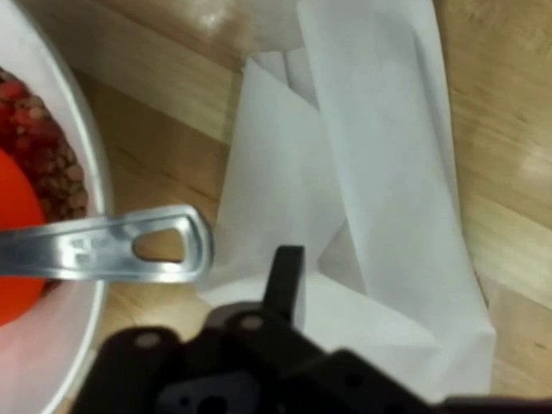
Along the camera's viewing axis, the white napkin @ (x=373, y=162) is 20.0 centimeters out.
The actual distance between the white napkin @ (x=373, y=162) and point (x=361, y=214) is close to 2.0 centimeters.
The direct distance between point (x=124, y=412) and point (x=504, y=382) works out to 16.8 centimeters.
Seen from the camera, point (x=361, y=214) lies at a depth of 20.8 centimeters.
